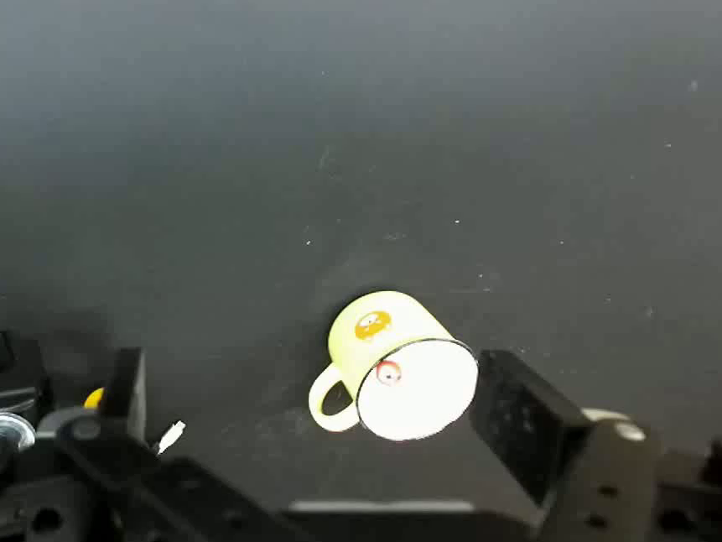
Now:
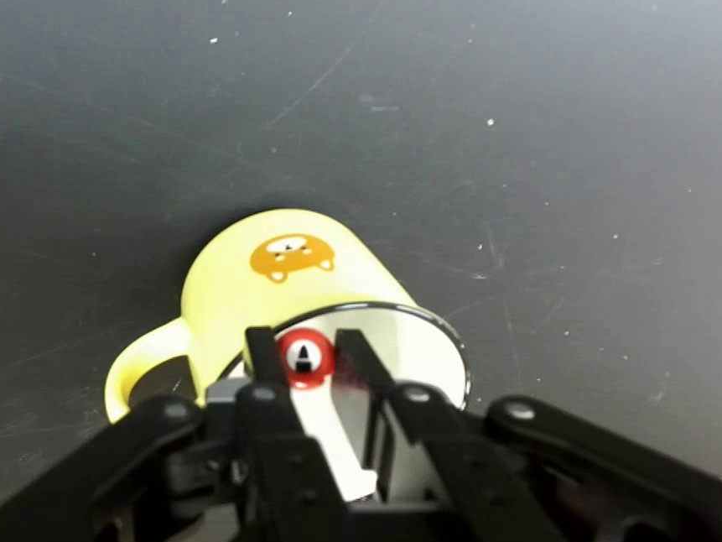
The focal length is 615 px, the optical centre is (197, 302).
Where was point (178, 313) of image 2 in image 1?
[330, 360]
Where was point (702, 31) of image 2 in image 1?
[553, 141]
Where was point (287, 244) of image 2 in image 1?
[369, 319]
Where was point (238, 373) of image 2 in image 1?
[365, 387]
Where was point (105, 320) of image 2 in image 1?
[294, 373]
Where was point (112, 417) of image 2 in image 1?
[317, 419]
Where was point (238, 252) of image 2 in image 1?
[348, 326]
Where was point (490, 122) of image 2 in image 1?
[457, 220]
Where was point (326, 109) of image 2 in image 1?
[370, 247]
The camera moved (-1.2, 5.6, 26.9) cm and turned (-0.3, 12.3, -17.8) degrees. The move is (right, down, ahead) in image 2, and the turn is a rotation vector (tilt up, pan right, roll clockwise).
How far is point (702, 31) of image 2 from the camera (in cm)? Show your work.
In image 1: (553, 141)
Lens distortion: small
Without the rotation = (553, 141) rotated by (0.3, -12.3, 17.8) degrees = (424, 240)
Parallax in x = 424 − 702 = -278 px
Pixels from centre = 424 − 197 = 227 px
Depth = (focal length × move right − pixels from centre × move ahead) ÷ parallax = (615 × (-1.2) − 227 × 26.9) ÷ (-278) = (-738 − 6106.3) ÷ (-278) = -6844.3 ÷ (-278) = 24.6 cm
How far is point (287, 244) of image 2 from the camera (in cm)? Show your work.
In image 1: (369, 319)
Lens distortion: small
Without the rotation = (369, 319) rotated by (0.3, -12.3, 17.8) degrees = (222, 345)
Parallax in y = 345 − 244 = 101 px
Pixels from centre = 345 − 302 = 43 px
Depth = (focal length × move down − pixels from centre × move ahead) ÷ parallax = (615 × 5.6 − 43 × 26.9) ÷ 101 = (3444 − 1156.7) ÷ 101 = 2287.3 ÷ 101 = 22.6 cm
